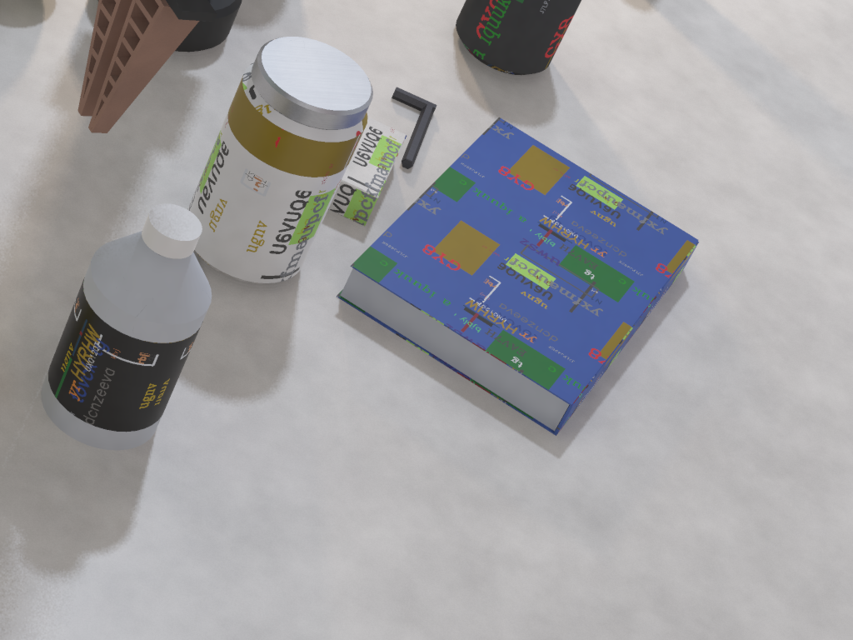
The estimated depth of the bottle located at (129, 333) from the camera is 1.42 m.
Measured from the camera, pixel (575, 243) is 1.75 m away.
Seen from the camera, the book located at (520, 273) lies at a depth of 1.70 m.
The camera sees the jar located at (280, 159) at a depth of 1.57 m.
